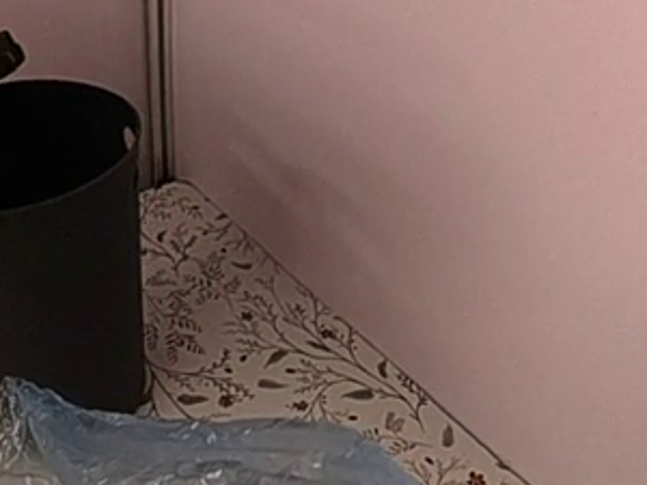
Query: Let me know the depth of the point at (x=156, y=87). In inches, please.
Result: 38.9
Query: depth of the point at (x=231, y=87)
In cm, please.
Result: 86.2
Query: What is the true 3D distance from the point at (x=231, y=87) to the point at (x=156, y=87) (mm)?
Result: 177
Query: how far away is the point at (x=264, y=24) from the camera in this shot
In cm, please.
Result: 76.4
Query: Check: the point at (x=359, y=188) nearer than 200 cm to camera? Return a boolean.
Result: true
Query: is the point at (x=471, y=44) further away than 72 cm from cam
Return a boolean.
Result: false
